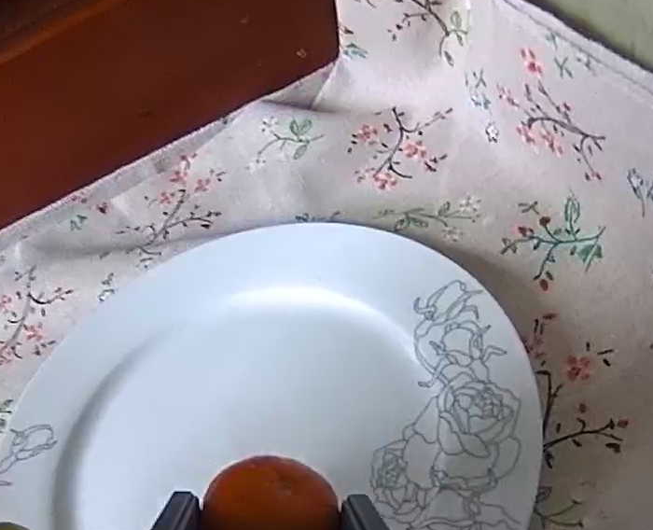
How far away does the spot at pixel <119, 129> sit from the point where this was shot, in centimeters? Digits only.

35.6

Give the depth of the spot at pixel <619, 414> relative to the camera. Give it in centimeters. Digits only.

20.4

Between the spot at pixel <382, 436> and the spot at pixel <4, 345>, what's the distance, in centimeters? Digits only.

20.4

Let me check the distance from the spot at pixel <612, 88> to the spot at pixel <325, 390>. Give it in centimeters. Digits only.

13.8

